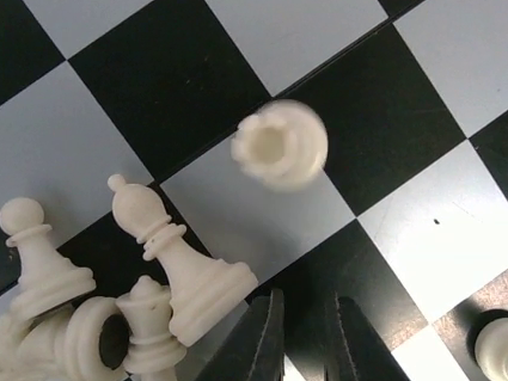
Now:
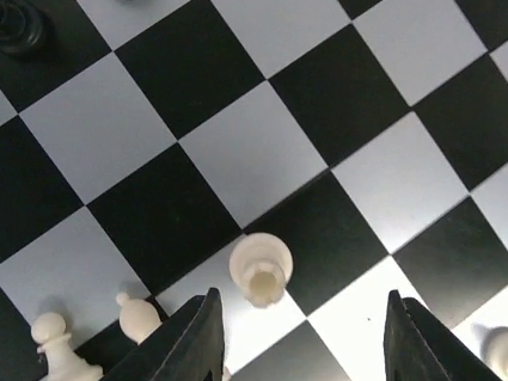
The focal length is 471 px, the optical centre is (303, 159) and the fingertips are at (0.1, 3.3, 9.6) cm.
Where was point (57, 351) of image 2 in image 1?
[33, 247]
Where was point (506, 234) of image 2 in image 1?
out of view
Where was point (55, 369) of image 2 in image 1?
[31, 269]
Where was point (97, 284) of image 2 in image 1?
[83, 164]
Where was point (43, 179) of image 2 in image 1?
[11, 24]
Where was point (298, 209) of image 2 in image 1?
[347, 74]
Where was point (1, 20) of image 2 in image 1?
out of view
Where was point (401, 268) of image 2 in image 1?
[480, 157]
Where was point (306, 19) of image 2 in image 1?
out of view
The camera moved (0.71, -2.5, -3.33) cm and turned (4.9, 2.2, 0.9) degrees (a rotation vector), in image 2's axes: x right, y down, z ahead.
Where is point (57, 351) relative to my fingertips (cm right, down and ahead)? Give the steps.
In image 1: (33, 247)
Lens distortion: small
Without the rotation = (33, 247) rotated by (-4.9, -2.2, -0.9) degrees = (4, 297)
Shift in y = 297 − 351 = -54 px
Pixels from centre = 297 − 159 = 138 px
Depth = (focal length × move down − pixels from centre × move ahead) ÷ shift = (471 × (-2.5) − 138 × (-3.33)) ÷ (-54) = (-1177.5 − (-459.54)) ÷ (-54) = -717.96 ÷ (-54) = 13.3 cm
Right of the camera = (x − centre x) × depth ÷ focal length = (57 − 303) × 13.3 ÷ 471 = -6.9 cm
Down from the camera = (y − centre y) × depth ÷ focal length = (351 − 159) × 13.3 ÷ 471 = 5.4 cm
From the fingertips = (right, down, depth) − fingertips = (-6.9, 5.4, 13.3) − (0.1, 3.3, 9.6) = (-7.0, 2.1, 3.7) cm
If I closed now, would that point be between the fingertips? no
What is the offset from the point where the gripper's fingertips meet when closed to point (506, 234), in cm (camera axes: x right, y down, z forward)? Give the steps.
In image 1: out of view, so can't triangulate
Estimated depth ≈ 14.7 cm
Right of the camera = (x − centre x) × depth ÷ focal length = (506 − 303) × 14.7 ÷ 471 = 6.3 cm
Down from the camera = (y − centre y) × depth ÷ focal length = (234 − 159) × 14.7 ÷ 471 = 2.3 cm
From the fingertips = (right, down, depth) − fingertips = (6.3, 2.3, 14.7) − (0.1, 3.3, 9.6) = (6.2, -1.0, 5.1) cm
If I closed now, would that point be between the fingertips? no
